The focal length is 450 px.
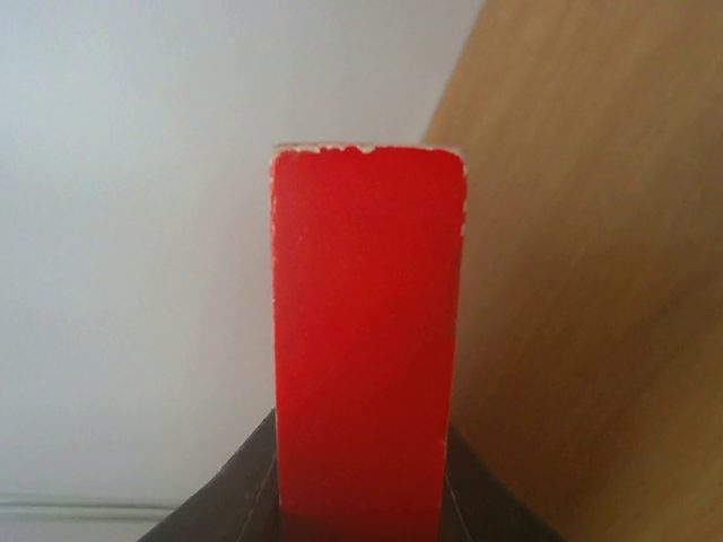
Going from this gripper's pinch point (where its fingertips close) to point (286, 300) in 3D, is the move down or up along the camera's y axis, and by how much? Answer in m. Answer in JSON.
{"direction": "up", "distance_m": 0.030}

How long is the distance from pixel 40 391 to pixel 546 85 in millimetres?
741

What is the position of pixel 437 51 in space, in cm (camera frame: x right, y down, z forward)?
(9.2, -25.1, 51.2)

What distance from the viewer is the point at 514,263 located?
0.348 meters

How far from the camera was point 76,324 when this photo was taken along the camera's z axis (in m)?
0.588

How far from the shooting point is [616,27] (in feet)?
1.012

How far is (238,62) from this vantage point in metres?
0.474

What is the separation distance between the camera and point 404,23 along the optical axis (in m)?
0.490

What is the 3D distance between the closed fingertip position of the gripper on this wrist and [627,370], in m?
0.209

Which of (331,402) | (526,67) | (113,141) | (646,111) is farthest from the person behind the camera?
(113,141)

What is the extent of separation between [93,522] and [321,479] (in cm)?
92.4

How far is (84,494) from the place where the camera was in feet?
2.473

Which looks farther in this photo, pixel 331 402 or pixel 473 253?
pixel 473 253

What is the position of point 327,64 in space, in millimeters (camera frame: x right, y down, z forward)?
(-35, -227, 495)

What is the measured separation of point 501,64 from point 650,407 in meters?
0.342

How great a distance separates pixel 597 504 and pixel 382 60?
463 millimetres

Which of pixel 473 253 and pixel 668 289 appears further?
pixel 473 253

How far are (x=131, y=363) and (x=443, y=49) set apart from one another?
594 millimetres

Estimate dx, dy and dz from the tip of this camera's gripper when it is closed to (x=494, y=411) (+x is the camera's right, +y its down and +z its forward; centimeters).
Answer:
(10.1, 7.4, 23.5)

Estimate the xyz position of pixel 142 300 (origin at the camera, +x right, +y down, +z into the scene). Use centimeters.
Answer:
(-28.9, 4.4, 59.3)

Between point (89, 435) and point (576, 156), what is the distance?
0.769m

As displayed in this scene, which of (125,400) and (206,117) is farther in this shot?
(125,400)

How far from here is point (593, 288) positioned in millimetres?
274

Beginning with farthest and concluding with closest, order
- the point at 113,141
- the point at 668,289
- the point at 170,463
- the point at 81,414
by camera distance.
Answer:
the point at 170,463 → the point at 81,414 → the point at 113,141 → the point at 668,289

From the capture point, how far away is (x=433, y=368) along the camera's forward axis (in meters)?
0.059

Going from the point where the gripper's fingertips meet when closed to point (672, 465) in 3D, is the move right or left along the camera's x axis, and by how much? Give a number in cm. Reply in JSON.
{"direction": "right", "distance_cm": 15.0}

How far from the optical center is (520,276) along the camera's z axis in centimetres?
33.8
